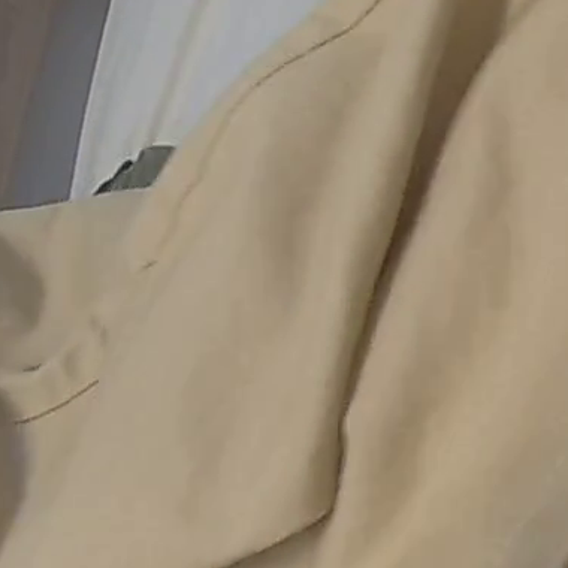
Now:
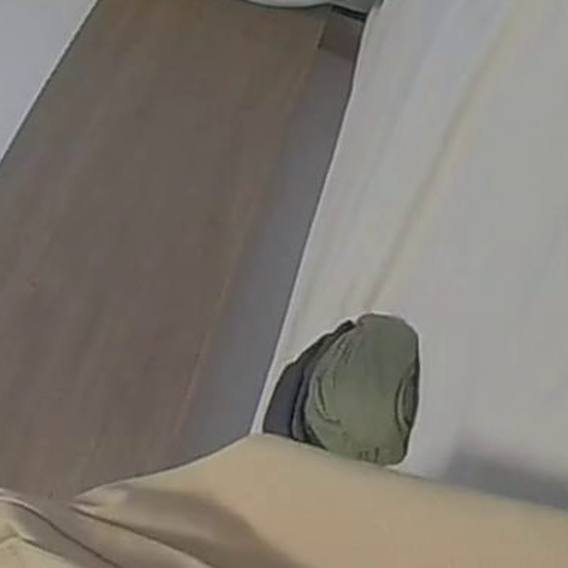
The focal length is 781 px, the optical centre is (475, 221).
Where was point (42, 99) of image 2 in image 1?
out of view
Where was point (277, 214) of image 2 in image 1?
[50, 98]
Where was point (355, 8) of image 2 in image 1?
out of view
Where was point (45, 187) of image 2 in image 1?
out of view
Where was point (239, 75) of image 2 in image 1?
out of view
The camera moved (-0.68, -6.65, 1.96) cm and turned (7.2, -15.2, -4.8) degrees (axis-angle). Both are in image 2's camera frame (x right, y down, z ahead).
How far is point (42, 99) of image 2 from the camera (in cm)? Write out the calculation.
Same point in image 1: out of view, so can't triangulate
Estimated depth ≈ 110.6 cm
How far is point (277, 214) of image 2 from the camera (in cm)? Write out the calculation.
Same point in image 1: (50, 98)
Lens distortion: too large to triangulate
Estimated depth ≈ 117.2 cm
